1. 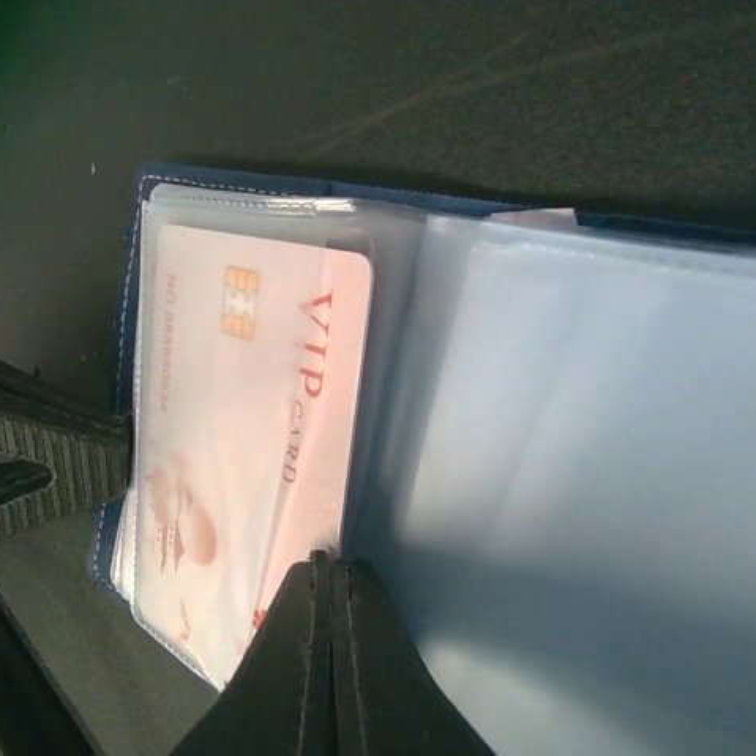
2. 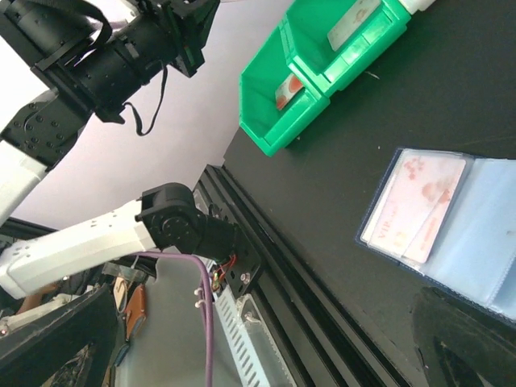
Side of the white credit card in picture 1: left.
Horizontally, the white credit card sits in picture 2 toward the right.
